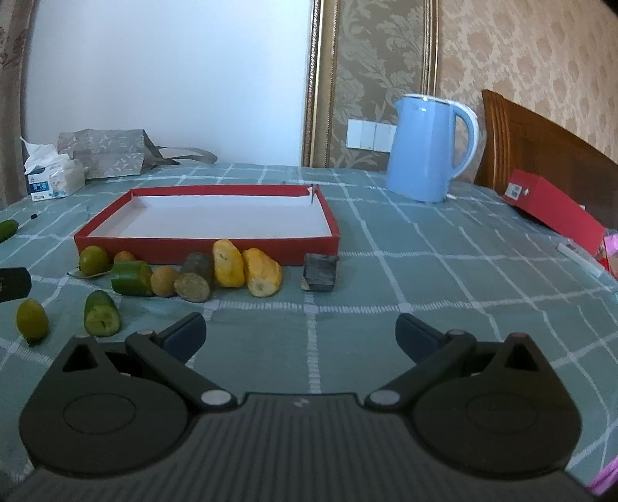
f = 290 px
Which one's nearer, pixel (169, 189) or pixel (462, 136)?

pixel (169, 189)

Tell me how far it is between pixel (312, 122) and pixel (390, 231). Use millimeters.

about 508 millimeters

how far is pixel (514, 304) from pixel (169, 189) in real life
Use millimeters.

about 522 millimeters

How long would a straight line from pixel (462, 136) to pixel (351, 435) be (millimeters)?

about 1051 millimeters

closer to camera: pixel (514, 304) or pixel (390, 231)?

pixel (514, 304)

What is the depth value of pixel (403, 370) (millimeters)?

about 189 millimeters

